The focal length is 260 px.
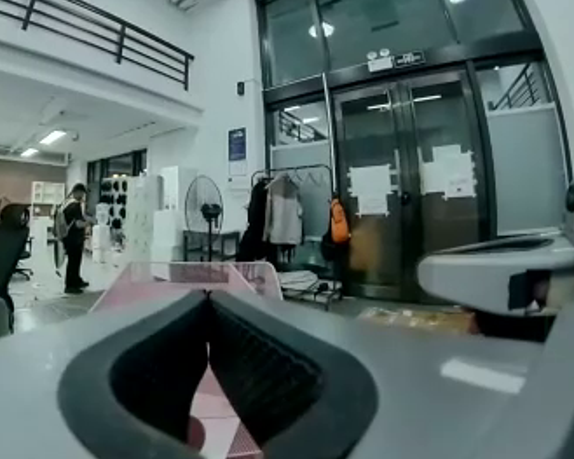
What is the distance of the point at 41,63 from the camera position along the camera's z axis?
58.29 inches

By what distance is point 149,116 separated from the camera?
10.034ft

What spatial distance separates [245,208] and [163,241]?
127.8cm

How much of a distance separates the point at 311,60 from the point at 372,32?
879 millimetres

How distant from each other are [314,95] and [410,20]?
5.087ft

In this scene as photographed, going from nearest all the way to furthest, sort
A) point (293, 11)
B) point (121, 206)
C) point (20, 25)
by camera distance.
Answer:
point (20, 25)
point (293, 11)
point (121, 206)

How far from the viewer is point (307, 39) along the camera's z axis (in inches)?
123.77

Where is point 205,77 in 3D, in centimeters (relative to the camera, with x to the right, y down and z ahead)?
(-118.9, -236.4, 350.7)

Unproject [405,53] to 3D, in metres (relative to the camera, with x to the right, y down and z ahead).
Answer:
(1.487, -1.885, 2.625)

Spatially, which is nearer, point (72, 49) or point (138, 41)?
point (72, 49)

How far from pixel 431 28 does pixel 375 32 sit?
684 millimetres

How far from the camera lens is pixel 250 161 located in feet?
10.918

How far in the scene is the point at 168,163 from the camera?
4.023m

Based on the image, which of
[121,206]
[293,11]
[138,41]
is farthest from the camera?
[121,206]

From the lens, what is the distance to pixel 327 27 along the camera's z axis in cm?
301.3

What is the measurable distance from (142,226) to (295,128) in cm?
277.8

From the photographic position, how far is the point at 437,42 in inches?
100.49

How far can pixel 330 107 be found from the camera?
10.095 feet

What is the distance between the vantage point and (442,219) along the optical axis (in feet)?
9.222

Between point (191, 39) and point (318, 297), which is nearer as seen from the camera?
point (318, 297)

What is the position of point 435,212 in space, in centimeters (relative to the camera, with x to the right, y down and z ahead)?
(158.3, -13.0, 283.4)

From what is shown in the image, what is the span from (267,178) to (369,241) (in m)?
1.379

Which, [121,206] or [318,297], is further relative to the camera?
[121,206]
